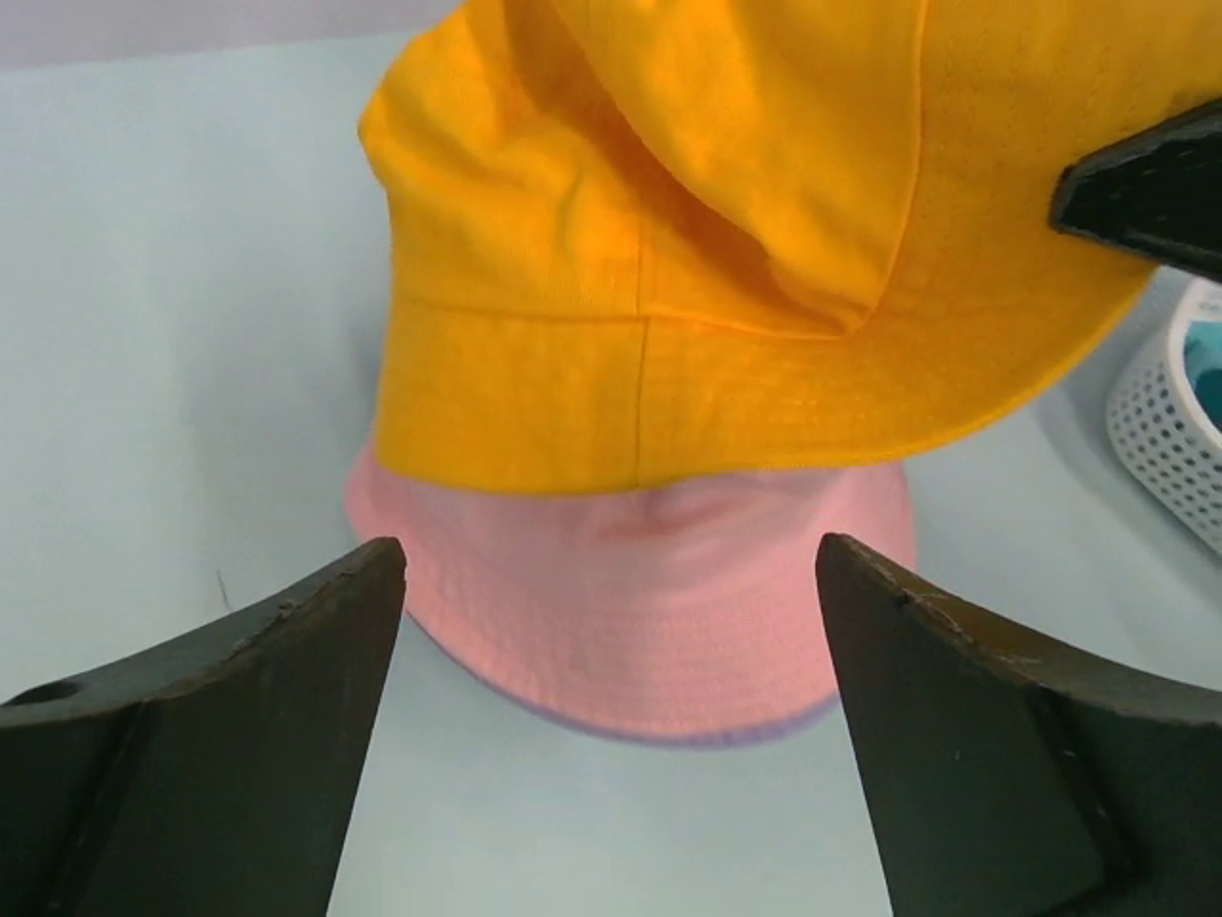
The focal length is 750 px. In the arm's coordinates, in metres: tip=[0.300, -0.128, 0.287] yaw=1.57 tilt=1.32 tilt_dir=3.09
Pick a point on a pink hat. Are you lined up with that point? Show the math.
Pink hat: pixel (652, 616)
Going straight down, the gripper lands at: (537, 664)
Gap right in the image: about 0.035 m
Gap up in the image: about 0.011 m
Image right, in the arm's axes = (cos(yaw), sin(yaw)) = (cos(1.57), sin(1.57)) = (0.001, 1.000)
Image up, in the arm's axes = (-sin(yaw), cos(yaw)) = (-1.000, 0.001)
Move = gap right * image right + gap up * image up = 0.035 * (0.001, 1.000) + 0.011 * (-1.000, 0.001) = (-0.011, 0.035) m
New position = tip + move = (0.300, -0.128) + (-0.011, 0.035) = (0.289, -0.093) m
Distance to move = sqrt((-0.011)^2 + 0.035^2) = 0.037 m
Lined up (within 0.02 m)? 0.037 >= 0.02, so no
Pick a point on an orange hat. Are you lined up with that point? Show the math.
Orange hat: pixel (711, 237)
Going straight down, the gripper lands at: (537, 664)
Gap right in the image: about 0.030 m
Gap up in the image: about 0.089 m
Image right, in the arm's axes = (cos(yaw), sin(yaw)) = (cos(1.57), sin(1.57)) = (0.001, 1.000)
Image up, in the arm's axes = (-sin(yaw), cos(yaw)) = (-1.000, 0.001)
Move = gap right * image right + gap up * image up = 0.030 * (0.001, 1.000) + 0.089 * (-1.000, 0.001) = (-0.089, 0.030) m
New position = tip + move = (0.300, -0.128) + (-0.089, 0.030) = (0.211, -0.098) m
Distance to move = sqrt((-0.089)^2 + 0.030^2) = 0.094 m
Lined up (within 0.02 m)? 0.094 >= 0.02, so no
